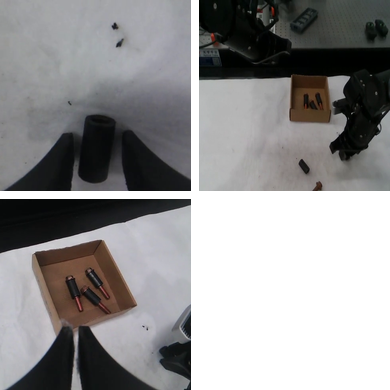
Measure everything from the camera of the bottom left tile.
how wide is the cardboard box at [57, 272], more than 0.26 m? Answer yes or no. Answer: no
